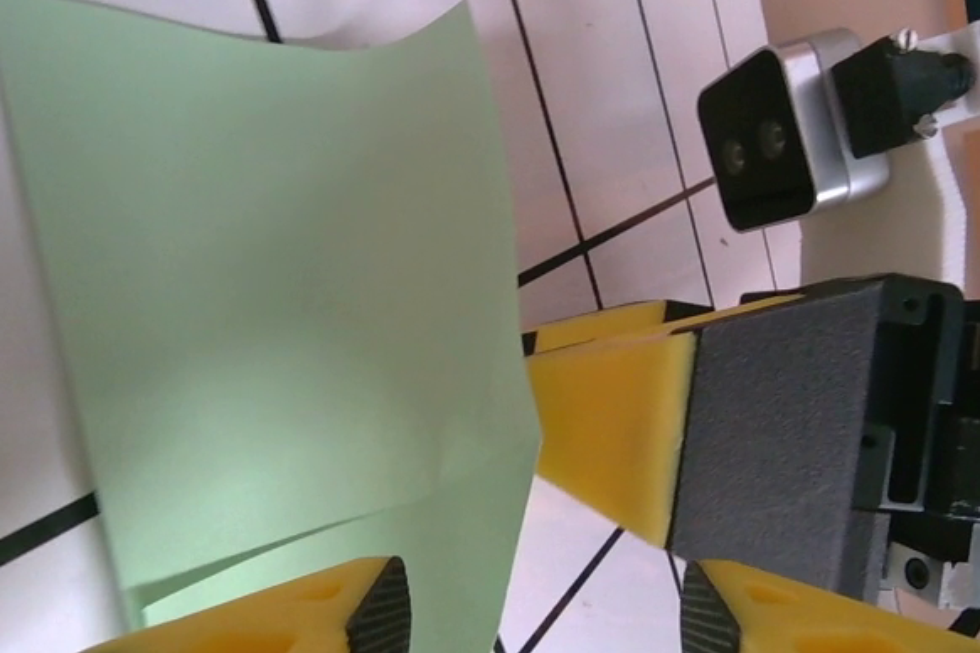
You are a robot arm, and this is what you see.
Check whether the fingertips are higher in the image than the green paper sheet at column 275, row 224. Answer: No.
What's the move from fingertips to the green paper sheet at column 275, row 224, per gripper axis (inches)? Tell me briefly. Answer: The move is 2.3 inches left, 1.3 inches up and 2.8 inches forward.
